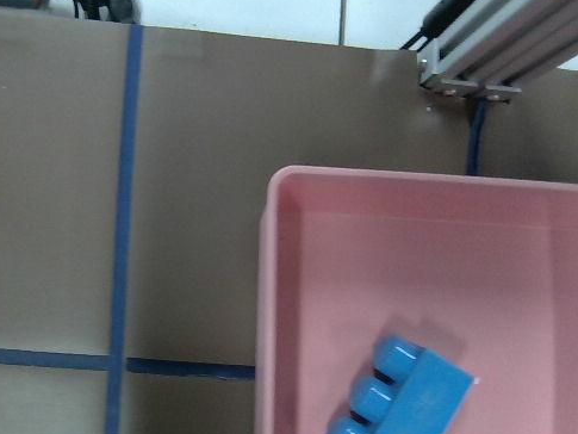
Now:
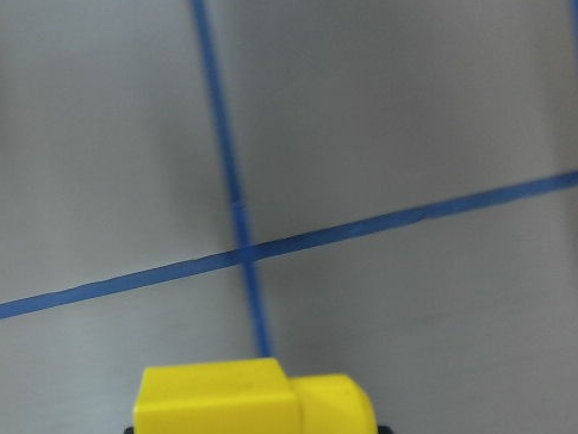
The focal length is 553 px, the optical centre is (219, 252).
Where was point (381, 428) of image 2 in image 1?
on the gripper
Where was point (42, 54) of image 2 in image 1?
out of view
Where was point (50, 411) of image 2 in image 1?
out of view
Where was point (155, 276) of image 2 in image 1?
out of view
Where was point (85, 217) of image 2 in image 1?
out of view
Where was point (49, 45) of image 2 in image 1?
out of view
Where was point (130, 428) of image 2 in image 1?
on the gripper
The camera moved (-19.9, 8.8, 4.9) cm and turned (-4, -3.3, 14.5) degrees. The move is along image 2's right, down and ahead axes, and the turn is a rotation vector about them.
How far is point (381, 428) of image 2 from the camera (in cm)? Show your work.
In image 1: it moves with the camera, so can't triangulate
Estimated depth ≈ 15.1 cm
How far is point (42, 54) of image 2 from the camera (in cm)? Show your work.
In image 1: out of view, so can't triangulate
Estimated depth ≈ 35.9 cm
